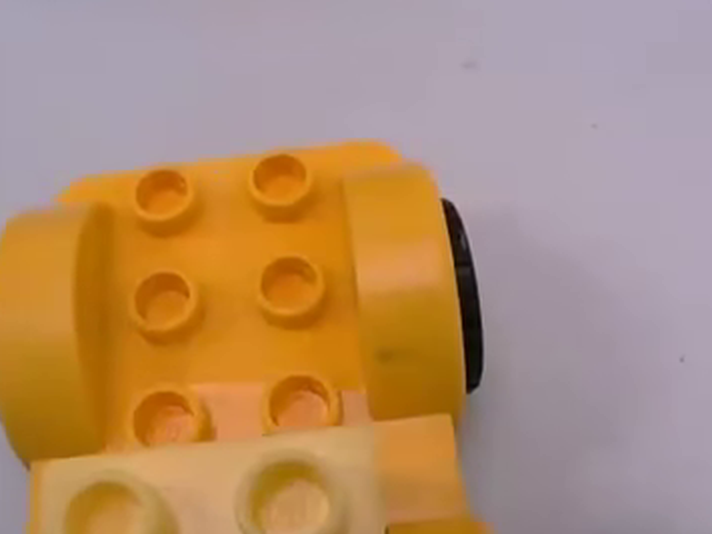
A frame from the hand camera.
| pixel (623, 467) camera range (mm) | 108 |
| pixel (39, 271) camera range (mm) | 89 |
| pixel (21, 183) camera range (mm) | 137 |
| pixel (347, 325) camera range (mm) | 95 |
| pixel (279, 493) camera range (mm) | 72 |
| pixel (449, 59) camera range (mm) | 145 |
